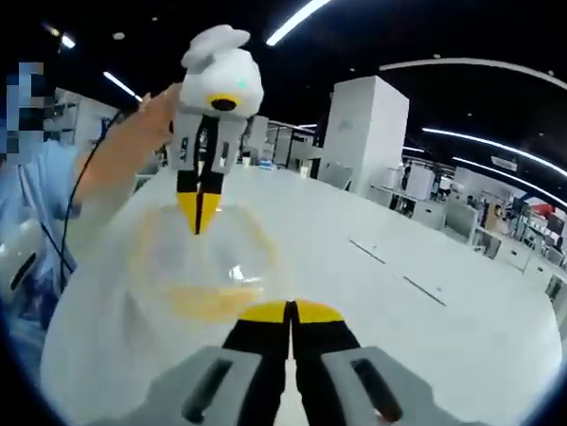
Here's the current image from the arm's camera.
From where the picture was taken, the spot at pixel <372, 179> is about 3.002m away.
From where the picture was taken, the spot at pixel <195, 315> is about 0.186m away.
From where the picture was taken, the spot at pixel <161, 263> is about 0.255m away.
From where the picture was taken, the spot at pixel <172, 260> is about 0.271m away.
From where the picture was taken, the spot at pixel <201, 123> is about 0.176m away.
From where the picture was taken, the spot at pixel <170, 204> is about 0.496m away.
